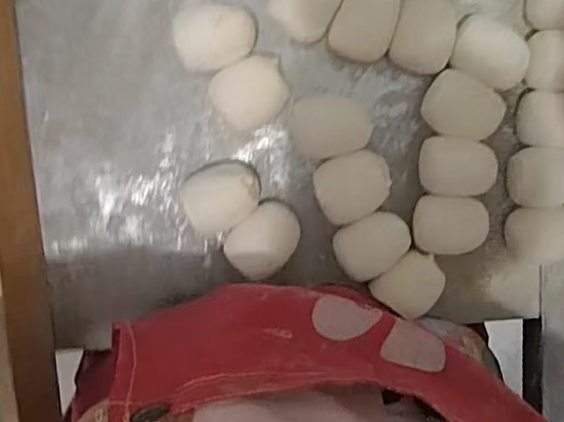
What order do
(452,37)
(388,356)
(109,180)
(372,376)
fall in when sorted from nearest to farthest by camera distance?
(372,376), (388,356), (452,37), (109,180)

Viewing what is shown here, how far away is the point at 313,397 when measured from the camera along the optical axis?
28.2cm

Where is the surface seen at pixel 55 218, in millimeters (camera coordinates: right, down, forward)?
(-192, 7, 509)

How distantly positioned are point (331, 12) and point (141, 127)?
7.28 inches

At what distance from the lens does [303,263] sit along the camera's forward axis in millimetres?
497

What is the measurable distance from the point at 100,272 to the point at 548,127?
0.407 meters

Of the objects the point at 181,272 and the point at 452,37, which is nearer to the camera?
the point at 452,37

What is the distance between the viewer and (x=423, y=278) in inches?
18.68

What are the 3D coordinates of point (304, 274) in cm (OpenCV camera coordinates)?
(2.1, 5.6, 49.7)

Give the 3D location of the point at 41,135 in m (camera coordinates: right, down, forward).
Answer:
(-0.198, -0.063, 0.498)

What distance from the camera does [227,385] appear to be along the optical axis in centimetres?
28.7

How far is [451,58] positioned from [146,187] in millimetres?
280

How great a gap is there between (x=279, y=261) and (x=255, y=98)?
13.4cm

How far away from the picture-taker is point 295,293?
40.9 cm

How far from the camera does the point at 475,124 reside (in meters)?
0.462

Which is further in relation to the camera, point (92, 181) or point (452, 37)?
point (92, 181)

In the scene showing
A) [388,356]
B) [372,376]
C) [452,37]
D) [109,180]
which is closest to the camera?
[372,376]

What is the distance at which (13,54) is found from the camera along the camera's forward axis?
1.588ft

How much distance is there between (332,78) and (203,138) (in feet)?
0.404

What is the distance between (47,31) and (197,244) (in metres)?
0.212

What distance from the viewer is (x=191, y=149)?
498mm

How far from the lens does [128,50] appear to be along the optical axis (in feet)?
1.612

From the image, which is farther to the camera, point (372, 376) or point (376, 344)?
point (376, 344)
